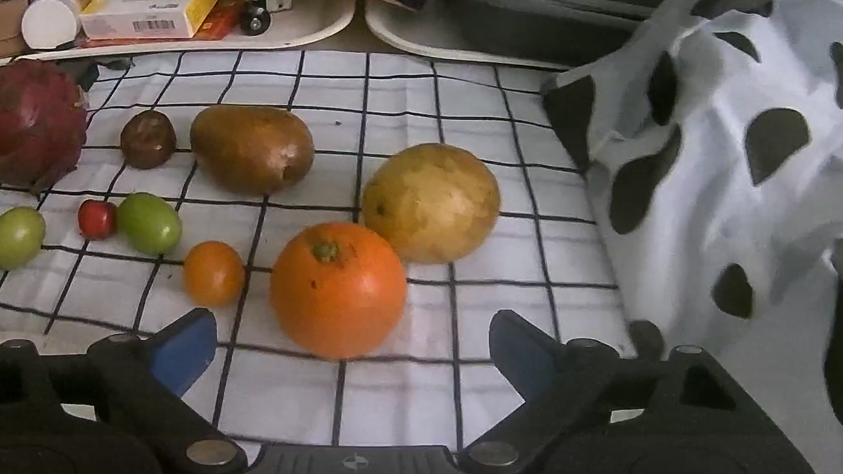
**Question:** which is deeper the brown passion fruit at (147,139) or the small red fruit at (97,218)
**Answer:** The brown passion fruit

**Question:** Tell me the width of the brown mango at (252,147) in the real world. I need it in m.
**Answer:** 0.05 m

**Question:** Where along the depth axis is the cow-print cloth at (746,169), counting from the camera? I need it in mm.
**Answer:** 178 mm

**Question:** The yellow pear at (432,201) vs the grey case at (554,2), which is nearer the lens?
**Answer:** The yellow pear

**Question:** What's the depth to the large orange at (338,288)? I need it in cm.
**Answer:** 16 cm

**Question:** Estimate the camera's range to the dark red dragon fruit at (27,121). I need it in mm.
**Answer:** 209 mm

